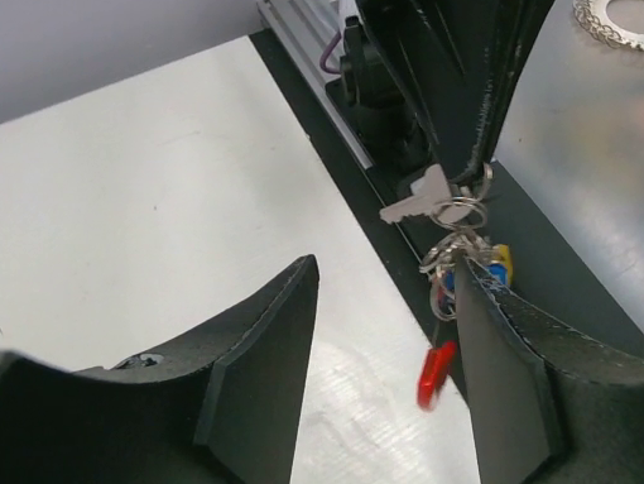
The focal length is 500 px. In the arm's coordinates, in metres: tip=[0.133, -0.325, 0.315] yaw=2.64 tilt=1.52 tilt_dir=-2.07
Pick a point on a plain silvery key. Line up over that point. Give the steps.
Plain silvery key: at (435, 190)
Going straight down, the gripper lands at: (401, 453)
Gap right in the picture ≈ 0.019 m
Gap up in the picture ≈ 0.054 m
Picture right, in the arm's axes = (cos(yaw), sin(yaw)) = (cos(2.64), sin(2.64)) = (-0.877, 0.481)
Picture up, in the arm's axes = (-sin(yaw), cos(yaw)) = (-0.481, -0.877)
Move = gap right * picture right + gap up * picture up = 0.019 * (-0.877, 0.481) + 0.054 * (-0.481, -0.877) = (-0.043, -0.038) m
Goal = tip + move = (0.133, -0.325) + (-0.043, -0.038) = (0.090, -0.363) m
Distance to move = sqrt((-0.043)^2 + (-0.038)^2) = 0.057 m
Lined up to begin with (within 0.02 m)? 0.057 >= 0.02, so no
